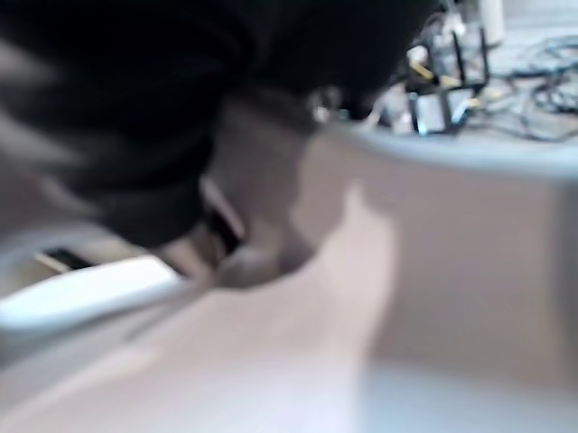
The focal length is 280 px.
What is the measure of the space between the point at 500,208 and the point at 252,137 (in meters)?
0.069

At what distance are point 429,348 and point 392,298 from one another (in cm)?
1.4

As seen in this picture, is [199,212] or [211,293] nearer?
[199,212]

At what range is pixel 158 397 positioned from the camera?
0.081 meters

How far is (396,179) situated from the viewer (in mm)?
79

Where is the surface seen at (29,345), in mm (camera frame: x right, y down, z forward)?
(-85, 40, 98)

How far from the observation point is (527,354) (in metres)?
0.065

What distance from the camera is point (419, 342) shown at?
0.241 feet

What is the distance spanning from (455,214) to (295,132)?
49mm

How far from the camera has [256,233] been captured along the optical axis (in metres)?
0.098

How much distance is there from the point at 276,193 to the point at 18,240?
2.80 inches

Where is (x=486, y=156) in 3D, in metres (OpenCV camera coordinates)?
(0.055, -0.019, 0.075)

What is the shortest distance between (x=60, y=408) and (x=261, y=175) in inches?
3.55

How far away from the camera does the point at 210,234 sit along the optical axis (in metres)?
0.094

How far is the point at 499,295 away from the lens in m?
0.070

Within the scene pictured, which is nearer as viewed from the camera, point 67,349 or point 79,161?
point 79,161

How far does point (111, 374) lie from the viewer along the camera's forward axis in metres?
0.088

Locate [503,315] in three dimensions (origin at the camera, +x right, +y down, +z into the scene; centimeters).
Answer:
(5.5, 2.0, 6.9)

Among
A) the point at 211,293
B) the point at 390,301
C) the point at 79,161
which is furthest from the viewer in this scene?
the point at 211,293

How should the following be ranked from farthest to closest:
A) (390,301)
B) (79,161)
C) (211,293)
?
1. (211,293)
2. (390,301)
3. (79,161)

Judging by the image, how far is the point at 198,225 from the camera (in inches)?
3.35

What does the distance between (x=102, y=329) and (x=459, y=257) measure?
11.4cm
